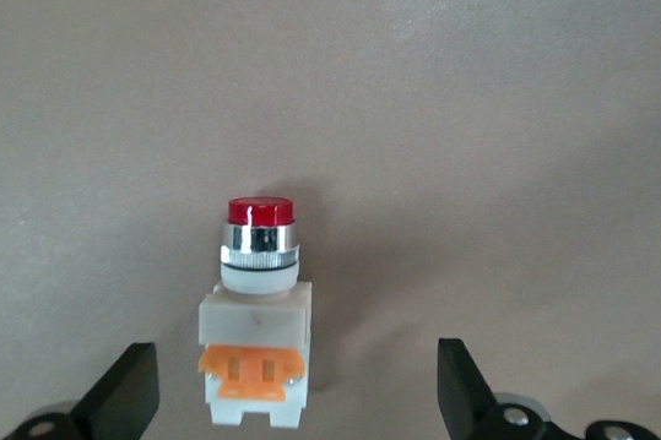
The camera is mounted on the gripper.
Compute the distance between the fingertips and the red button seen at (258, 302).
0.022 meters.
